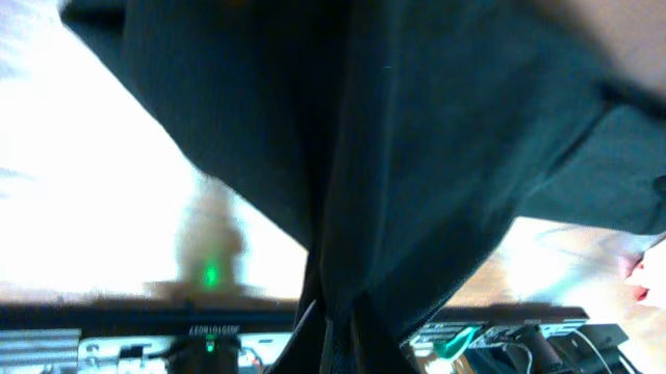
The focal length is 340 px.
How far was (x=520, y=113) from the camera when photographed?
25.2 cm

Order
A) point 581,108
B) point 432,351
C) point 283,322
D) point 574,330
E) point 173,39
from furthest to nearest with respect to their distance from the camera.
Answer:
point 574,330
point 432,351
point 283,322
point 581,108
point 173,39

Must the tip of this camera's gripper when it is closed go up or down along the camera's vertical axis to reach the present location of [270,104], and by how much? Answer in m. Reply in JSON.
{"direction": "up", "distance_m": 0.080}

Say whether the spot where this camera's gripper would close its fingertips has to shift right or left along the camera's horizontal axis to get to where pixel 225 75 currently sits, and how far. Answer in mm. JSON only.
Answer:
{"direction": "left", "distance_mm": 56}

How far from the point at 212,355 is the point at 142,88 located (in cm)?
25.0

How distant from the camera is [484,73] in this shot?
0.225 m

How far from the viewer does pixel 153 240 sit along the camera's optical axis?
0.248 m

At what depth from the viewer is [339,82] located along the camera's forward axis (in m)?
0.180

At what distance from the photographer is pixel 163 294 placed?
0.965 feet

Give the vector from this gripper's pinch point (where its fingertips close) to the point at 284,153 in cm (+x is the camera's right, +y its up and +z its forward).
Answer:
(-2.9, 5.4, 10.5)

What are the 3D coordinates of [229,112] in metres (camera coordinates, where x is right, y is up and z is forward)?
(-0.058, 0.041, 0.183)

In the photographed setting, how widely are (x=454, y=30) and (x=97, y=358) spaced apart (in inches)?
14.52

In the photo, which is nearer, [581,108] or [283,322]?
[581,108]

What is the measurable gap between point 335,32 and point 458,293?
0.391m

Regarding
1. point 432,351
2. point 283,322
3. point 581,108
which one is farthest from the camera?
point 432,351

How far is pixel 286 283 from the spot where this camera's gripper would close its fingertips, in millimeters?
248

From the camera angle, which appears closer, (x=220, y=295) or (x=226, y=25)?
(x=226, y=25)

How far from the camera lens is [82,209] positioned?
8.46 inches

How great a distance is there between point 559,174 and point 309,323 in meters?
0.319

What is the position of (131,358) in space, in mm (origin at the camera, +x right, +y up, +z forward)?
(-178, -150, 292)

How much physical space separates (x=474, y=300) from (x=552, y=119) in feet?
1.013

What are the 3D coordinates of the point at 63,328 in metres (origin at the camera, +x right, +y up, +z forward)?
(-0.215, -0.112, 0.264)

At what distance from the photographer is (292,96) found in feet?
0.611

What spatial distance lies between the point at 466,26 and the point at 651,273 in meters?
0.623

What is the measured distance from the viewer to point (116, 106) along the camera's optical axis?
17.8cm

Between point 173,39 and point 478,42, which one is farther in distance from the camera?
point 478,42

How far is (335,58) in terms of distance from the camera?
0.578 ft
